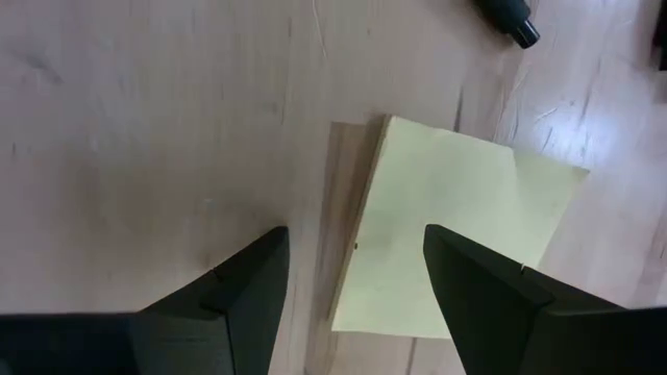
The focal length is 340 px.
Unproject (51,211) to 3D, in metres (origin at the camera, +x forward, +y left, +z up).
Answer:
(0.081, 0.068, -0.006)

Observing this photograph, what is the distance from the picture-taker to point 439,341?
0.130m

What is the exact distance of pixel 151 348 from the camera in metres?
0.037

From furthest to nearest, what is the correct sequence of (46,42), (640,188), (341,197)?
(640,188) > (341,197) > (46,42)

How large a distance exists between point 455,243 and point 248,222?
0.186ft

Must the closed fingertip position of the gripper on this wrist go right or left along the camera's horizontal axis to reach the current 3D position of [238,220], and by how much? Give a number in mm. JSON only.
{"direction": "left", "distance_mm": 37}

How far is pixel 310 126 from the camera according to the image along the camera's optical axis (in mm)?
94

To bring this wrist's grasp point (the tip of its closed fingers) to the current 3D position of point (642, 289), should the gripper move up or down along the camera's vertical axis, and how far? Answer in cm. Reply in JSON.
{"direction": "down", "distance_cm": 3.0}

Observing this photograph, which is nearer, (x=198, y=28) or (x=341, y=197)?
(x=198, y=28)

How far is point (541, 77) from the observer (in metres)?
0.112

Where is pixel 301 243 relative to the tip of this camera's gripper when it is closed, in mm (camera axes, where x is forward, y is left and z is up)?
(-6, 20, 2)

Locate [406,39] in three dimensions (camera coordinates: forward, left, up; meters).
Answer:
(0.095, -0.021, 0.042)

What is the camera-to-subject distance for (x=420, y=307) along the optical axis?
121 mm

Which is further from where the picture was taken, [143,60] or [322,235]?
[322,235]

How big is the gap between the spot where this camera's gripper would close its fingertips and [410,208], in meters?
0.018

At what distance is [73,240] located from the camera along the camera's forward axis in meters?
0.084

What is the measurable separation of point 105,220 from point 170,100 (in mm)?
35

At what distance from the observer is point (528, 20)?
10.5cm

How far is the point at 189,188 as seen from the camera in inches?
3.50

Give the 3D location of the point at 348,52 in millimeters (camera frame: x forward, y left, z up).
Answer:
(92, -4, 36)

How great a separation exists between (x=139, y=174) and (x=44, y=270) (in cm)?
3.4

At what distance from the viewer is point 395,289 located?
116 millimetres

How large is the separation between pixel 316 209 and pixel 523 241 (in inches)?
3.24

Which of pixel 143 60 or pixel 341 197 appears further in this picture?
pixel 341 197

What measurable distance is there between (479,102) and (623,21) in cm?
6.1

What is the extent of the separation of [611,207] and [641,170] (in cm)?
1.9

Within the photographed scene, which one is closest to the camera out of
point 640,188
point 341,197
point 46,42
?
point 46,42
